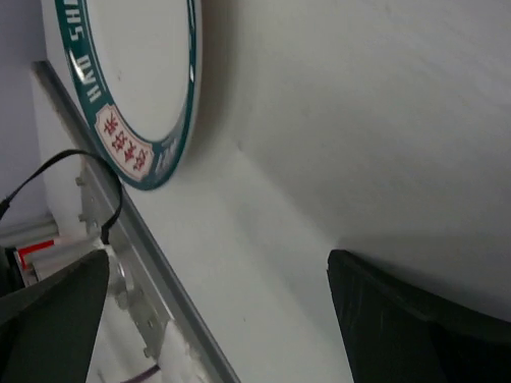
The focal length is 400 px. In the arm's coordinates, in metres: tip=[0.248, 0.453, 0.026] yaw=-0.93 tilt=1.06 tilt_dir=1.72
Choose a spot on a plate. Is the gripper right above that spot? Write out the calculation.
Plate: pixel (126, 4)
Spot straight below the gripper: (293, 234)
Gap right in the picture ≈ -0.138 m
Gap up in the picture ≈ 0.092 m
Picture right, in the arm's axes = (cos(yaw), sin(yaw)) = (cos(-0.93), sin(-0.93)) = (0.598, -0.802)
Picture up, in the arm's axes = (-sin(yaw), cos(yaw)) = (0.802, 0.598)
Move = gap right × picture right + gap up × picture up = -0.138 × (0.598, -0.802) + 0.092 × (0.802, 0.598) = (-0.009, 0.166) m
Target = tip + move = (0.248, 0.453) + (-0.009, 0.166) = (0.239, 0.619) m
Distance to move = √((-0.009)² + 0.166²) = 0.166 m
Lined up (within 0.02 m)? 0.166 ≥ 0.02, so no
